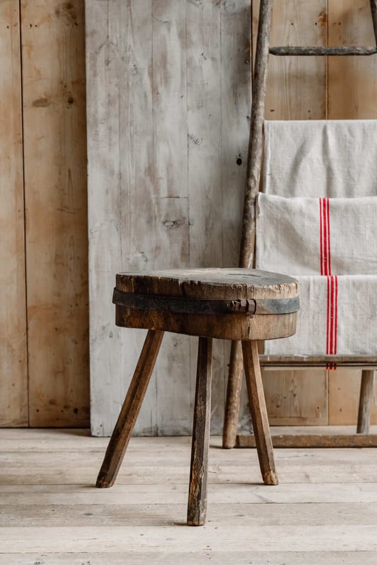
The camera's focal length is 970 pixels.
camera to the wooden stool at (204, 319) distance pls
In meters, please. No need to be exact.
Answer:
2.01 m from the camera.
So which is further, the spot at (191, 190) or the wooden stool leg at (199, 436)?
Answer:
The spot at (191, 190) is deeper.
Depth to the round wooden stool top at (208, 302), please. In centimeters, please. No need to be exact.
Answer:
It's roughly 200 cm from the lens.
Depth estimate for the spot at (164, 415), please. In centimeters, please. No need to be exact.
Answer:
About 278 cm from the camera.
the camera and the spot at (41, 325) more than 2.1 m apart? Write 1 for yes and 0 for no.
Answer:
1
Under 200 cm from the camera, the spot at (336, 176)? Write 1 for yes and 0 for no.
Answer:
0
